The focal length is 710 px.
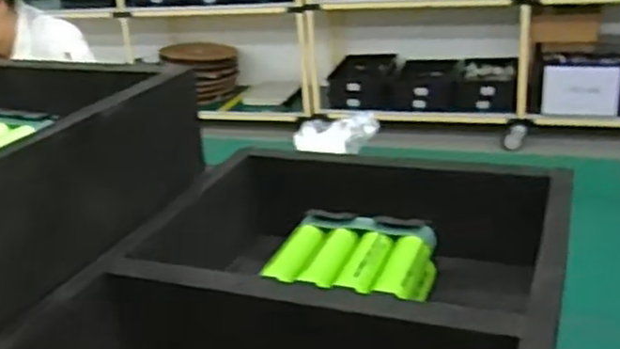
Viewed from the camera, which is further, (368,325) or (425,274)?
(425,274)

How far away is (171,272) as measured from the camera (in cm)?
57.4

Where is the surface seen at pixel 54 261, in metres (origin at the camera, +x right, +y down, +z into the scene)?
(-0.201, 0.069, 0.557)

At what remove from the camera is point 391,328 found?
511 millimetres

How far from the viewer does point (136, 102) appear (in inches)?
24.78

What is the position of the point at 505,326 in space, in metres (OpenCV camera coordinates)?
(0.128, 0.100, 0.463)

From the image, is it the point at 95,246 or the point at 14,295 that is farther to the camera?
the point at 95,246

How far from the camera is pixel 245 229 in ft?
2.546

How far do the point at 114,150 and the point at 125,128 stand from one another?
23 mm

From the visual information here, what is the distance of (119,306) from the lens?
562 mm

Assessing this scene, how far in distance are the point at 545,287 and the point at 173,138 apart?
378 mm

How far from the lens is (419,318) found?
1.640 feet

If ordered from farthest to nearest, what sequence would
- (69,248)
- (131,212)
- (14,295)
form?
(131,212) → (69,248) → (14,295)

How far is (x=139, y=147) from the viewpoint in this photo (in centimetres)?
64.4

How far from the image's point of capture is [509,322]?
469 millimetres

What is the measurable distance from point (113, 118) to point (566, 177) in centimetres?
41.5

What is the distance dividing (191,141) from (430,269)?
0.273 metres

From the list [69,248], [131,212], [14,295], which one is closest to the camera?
[14,295]

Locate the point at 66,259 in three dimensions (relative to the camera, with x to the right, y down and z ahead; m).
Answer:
(-0.197, 0.068, 0.569)

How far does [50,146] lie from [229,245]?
0.271 meters

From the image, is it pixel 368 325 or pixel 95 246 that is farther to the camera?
pixel 95 246

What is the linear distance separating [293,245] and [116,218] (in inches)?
6.45

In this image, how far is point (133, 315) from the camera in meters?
0.563
